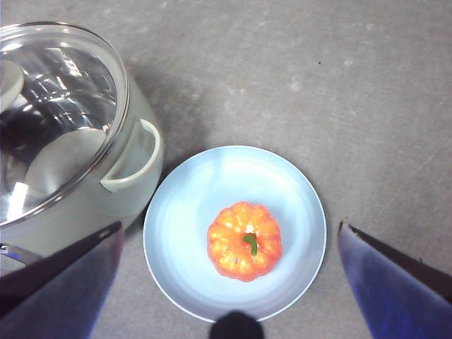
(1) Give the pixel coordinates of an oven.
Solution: no oven visible
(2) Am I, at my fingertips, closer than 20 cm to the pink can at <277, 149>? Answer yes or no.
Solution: not in the image
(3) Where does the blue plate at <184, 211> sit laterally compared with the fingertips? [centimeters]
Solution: left by 5.7
